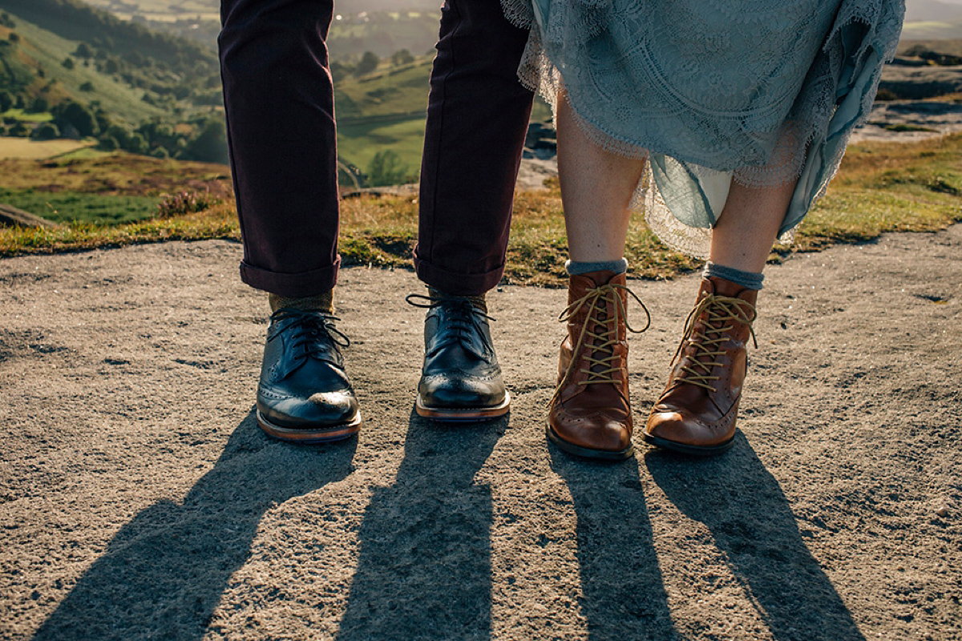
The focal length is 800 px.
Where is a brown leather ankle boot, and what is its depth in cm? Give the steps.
Location: (593, 371)
Opposite edges: (590, 457), (600, 271)
Size in the image = √((600 − 590)² + (457 − 271)²) = 186 px
True size ≈ 21.0 cm
Distance = focal length × true size ÷ size in the image = 800 × 21.0 ÷ 186 = 90.3 cm
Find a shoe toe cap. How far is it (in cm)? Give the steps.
Location: (311, 409)
Opposite edges: (260, 413), (357, 408)
Size in the image = √((357 − 260)² + (413 − 408)²) = 97 px
True size ≈ 10.5 cm
Distance = focal length × true size ÷ size in the image = 800 × 10.5 ÷ 97 = 86.6 cm
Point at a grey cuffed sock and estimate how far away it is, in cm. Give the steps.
Location: (596, 266)
Opposite edges: (564, 268), (627, 265)
Size in the image = √((627 − 564)² + (268 − 265)²) = 63 px
True size ≈ 7.2 cm
Distance = focal length × true size ÷ size in the image = 800 × 7.2 ÷ 63 = 91.4 cm
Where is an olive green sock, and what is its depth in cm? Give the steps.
Location: (304, 302)
Opposite edges: (269, 302), (333, 302)
Size in the image = 333 − 269 = 64 px
True size ≈ 7.6 cm
Distance = focal length × true size ÷ size in the image = 800 × 7.6 ÷ 64 = 95.0 cm
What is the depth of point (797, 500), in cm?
81.2
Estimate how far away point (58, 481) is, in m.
0.807
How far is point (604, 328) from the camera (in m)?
0.904
